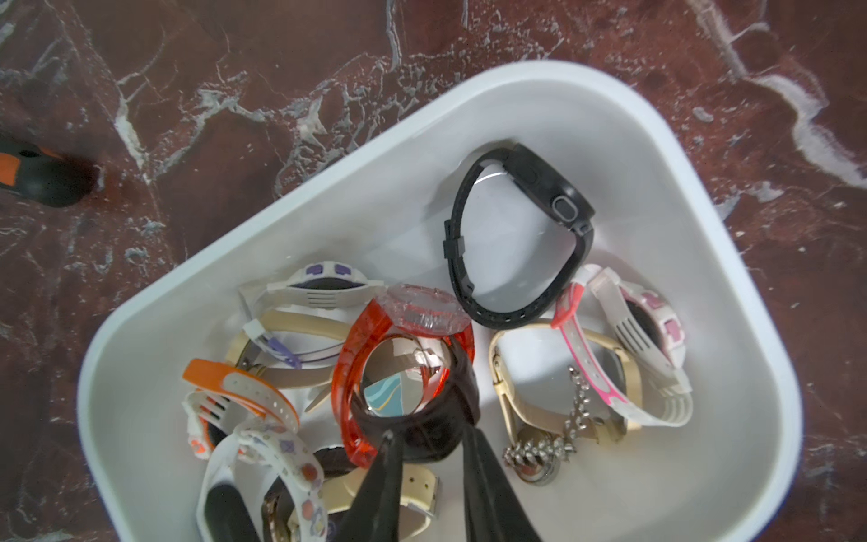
From the tips of the fingers, how far forward along the approach axis is the storage box at (329, 202), in cm? Reply in plain English. Along the tool axis, the storage box at (329, 202) sits beyond the tool tip by 5.3 centimetres.
How do I reposition the tool tip sideways and up or down so it's aimed at the storage box at (329, 202), in cm? Reply in plain English. Relative to where the gripper currently aims, the storage box at (329, 202) lies 4.0 centimetres left and 5.7 centimetres up.
